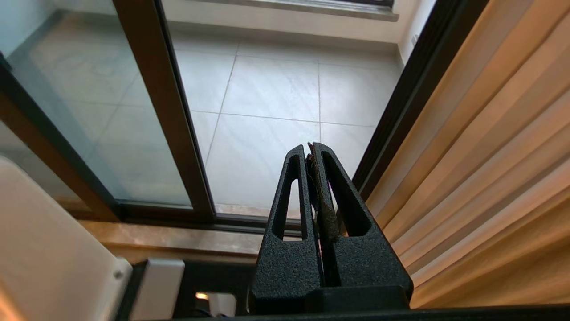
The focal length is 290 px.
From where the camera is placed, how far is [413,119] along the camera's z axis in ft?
2.173

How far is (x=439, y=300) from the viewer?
0.739m

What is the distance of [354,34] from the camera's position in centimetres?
222.9

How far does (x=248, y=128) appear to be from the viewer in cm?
180.0

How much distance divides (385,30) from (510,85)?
1.989 m

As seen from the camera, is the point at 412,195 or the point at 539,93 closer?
the point at 539,93

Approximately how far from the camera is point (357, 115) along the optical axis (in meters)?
1.914

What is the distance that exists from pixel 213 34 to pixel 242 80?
1.903ft

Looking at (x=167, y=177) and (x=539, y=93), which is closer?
(x=539, y=93)

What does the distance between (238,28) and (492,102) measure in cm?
220.1

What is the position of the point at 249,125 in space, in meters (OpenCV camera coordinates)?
(-0.236, -0.238, 1.813)

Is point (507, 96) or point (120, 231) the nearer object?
point (507, 96)

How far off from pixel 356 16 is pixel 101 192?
6.531 ft

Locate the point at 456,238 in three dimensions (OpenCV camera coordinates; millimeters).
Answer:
(367, 164, 620)

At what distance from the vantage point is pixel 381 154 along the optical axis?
809mm

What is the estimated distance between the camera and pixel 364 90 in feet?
6.735

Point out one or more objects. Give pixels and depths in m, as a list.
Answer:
- beige pleated curtain (489, 155): 0.499 m

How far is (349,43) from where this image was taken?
228.8 centimetres
